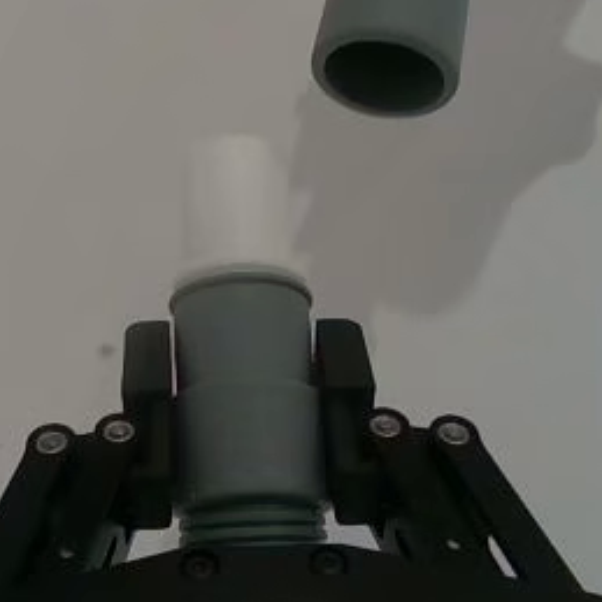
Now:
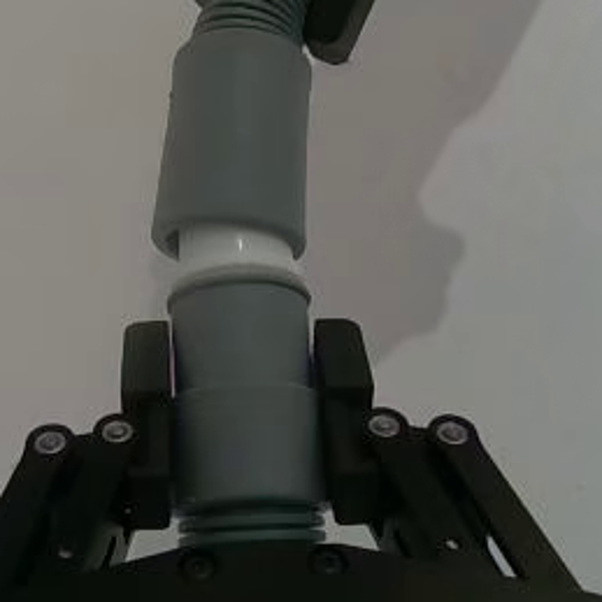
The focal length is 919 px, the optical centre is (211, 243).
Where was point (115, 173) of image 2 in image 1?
[211, 63]
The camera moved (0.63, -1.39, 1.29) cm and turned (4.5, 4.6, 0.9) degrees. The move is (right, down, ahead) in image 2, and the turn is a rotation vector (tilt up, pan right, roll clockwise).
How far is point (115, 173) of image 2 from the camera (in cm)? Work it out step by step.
In image 1: (211, 63)
Lens distortion: small
With the camera's turn undone = (211, 63) rotated by (-4.5, -4.6, -0.9) degrees = (135, 137)
Shift in y = 137 − 173 = -36 px
Pixels from centre = 137 − 243 = -106 px
Depth = (focal length × move down − pixels from centre × move ahead) ÷ shift = (919 × (-1.39) − (-106) × 1.29) ÷ (-36) = (-1277.41 − (-136.74)) ÷ (-36) = -1140.67 ÷ (-36) = 31.7 cm
